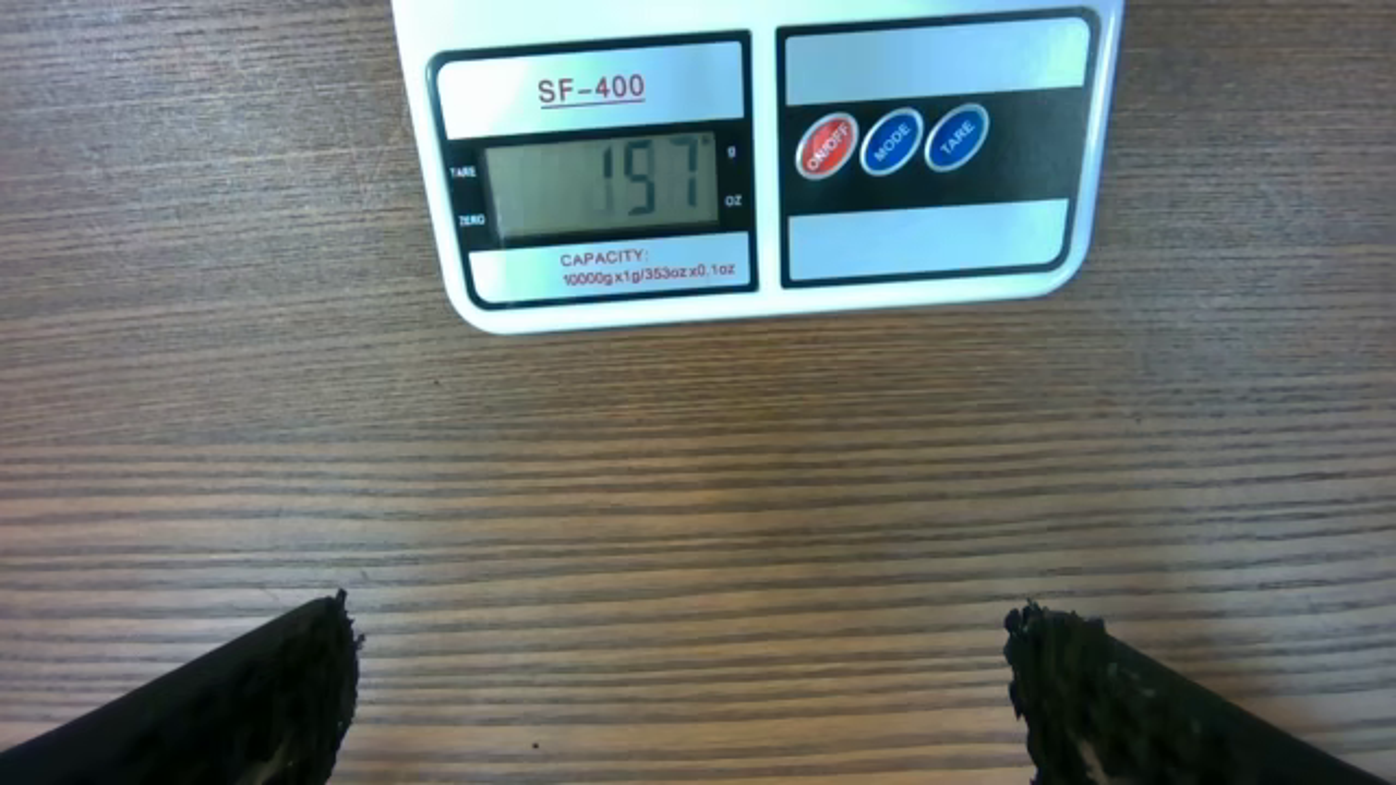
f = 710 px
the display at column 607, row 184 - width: 2.0cm
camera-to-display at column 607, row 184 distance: 15.7cm
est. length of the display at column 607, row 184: 5.0cm
